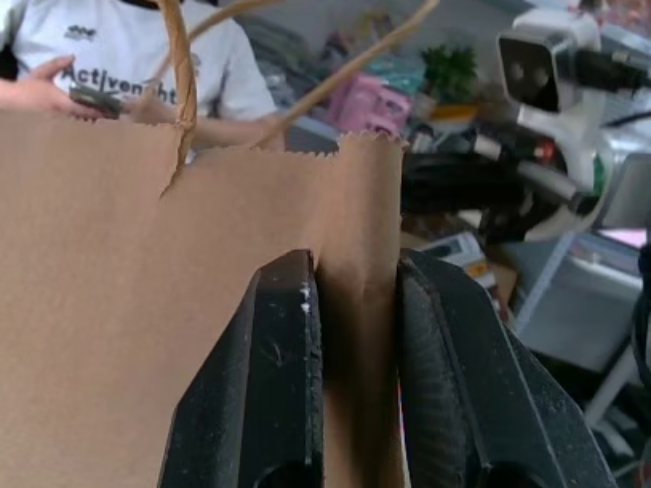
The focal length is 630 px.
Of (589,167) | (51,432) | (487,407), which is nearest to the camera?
(487,407)

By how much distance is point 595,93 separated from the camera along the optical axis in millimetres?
354

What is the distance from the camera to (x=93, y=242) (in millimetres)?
123

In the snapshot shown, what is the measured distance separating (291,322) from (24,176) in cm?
8.7

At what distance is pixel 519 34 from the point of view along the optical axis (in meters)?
0.35

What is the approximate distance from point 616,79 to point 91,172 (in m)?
0.30

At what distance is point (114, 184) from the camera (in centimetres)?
12.3

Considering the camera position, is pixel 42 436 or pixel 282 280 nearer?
pixel 282 280

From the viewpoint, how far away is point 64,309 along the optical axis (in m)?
0.12

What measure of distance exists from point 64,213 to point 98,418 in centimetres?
4.2

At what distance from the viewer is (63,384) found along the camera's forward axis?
0.380ft

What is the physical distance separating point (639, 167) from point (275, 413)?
35.9 cm

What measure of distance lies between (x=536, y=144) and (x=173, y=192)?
0.27m

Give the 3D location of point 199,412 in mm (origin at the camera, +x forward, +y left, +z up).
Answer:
(66, 13, -18)

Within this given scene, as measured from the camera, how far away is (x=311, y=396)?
65mm

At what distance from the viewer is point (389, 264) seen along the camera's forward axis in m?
0.09

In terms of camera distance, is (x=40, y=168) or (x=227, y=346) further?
(x=40, y=168)

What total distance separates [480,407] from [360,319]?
0.086ft

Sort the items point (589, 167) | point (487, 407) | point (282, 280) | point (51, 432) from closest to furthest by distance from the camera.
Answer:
point (487, 407) → point (282, 280) → point (51, 432) → point (589, 167)

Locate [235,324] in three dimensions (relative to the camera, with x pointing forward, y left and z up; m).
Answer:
(0.078, 0.011, -0.010)

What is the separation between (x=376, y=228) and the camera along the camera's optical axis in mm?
88

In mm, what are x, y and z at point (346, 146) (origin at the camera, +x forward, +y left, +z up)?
(92, -3, 14)

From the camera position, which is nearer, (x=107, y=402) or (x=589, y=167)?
(x=107, y=402)
